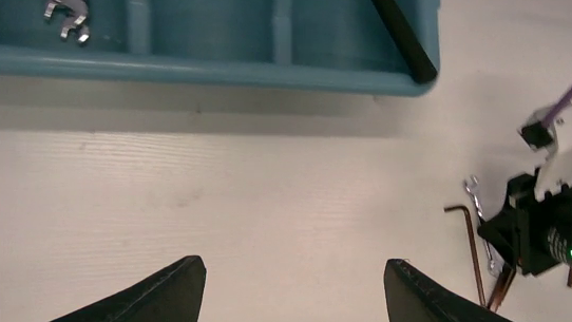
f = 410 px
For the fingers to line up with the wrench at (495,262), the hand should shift twenty-two centimetres right.
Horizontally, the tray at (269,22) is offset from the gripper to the left.
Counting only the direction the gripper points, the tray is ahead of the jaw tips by thirty centimetres.
